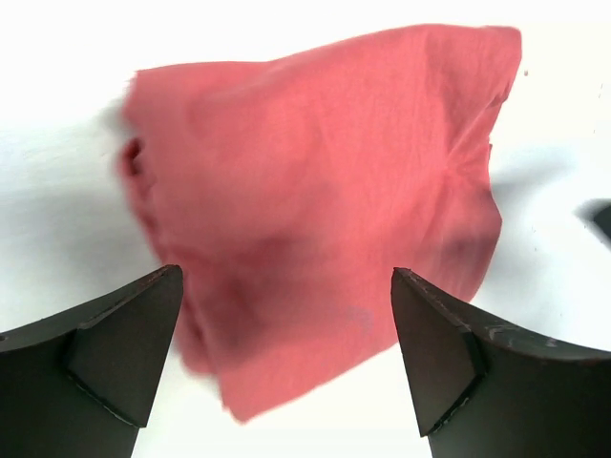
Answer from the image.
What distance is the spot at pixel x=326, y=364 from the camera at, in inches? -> 10.4
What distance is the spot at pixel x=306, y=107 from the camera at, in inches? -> 7.7
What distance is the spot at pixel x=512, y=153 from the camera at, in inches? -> 12.7
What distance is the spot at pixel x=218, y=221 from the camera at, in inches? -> 7.7
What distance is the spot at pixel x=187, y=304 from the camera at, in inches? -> 8.4
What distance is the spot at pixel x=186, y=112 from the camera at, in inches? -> 6.9
